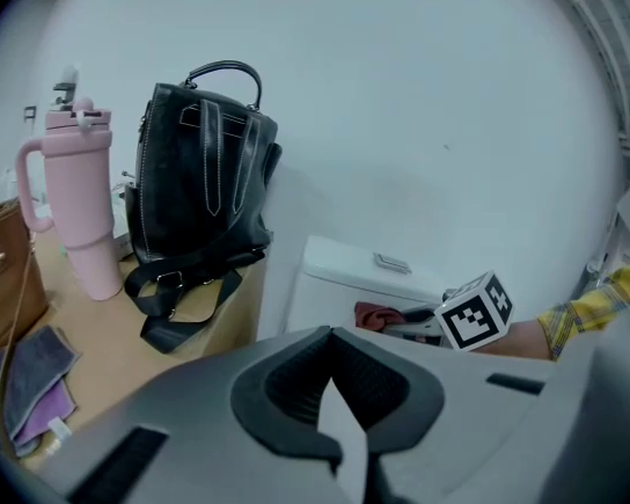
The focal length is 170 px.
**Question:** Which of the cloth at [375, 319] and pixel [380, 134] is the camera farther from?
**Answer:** pixel [380, 134]

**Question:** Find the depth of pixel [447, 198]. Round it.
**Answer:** 42 cm

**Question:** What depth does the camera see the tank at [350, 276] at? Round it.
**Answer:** 30 cm

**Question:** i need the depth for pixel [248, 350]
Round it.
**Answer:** 8 cm

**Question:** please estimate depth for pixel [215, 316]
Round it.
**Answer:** 23 cm

